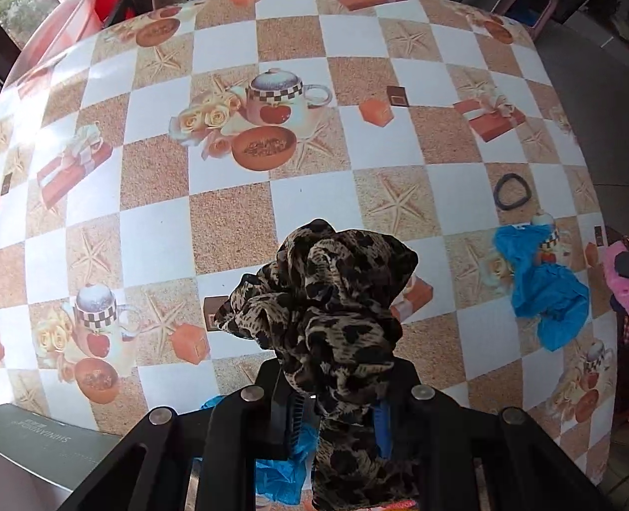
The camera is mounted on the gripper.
For the tabletop seen at (159, 248) and the leopard cloth seen at (324, 312), how much farther from the camera is the first, in millimeters?
Answer:
Approx. 130 millimeters.
For the spot at (141, 41) and the spot at (331, 320), how much farther from the camera is the first, in millimeters?
Answer:
Approx. 150 millimeters.
Distance of the tabletop seen at (159, 248) relative to the leopard cloth seen at (324, 312), in millimeters?
Answer:
Approx. 180 millimeters.
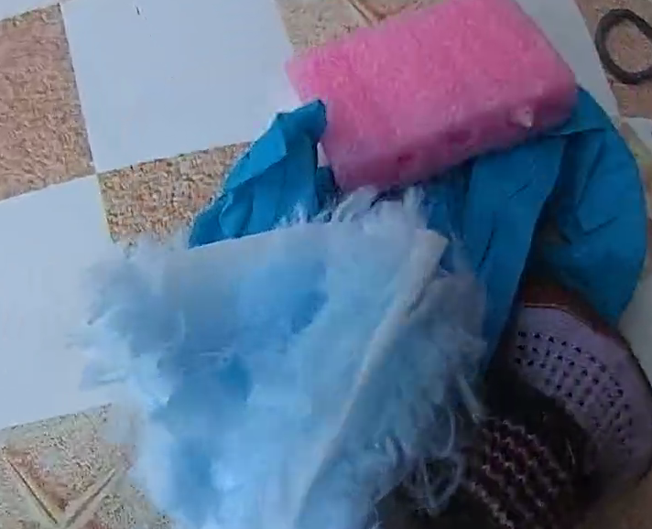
For the spot at (601, 185) and the spot at (200, 280), how much farther from the camera is the first, in millimeters?
Answer:
Approx. 52 millimeters.
Distance of the spot at (502, 209) relative to the spot at (461, 106), in millimeters?
Answer:
Approx. 27 millimeters.
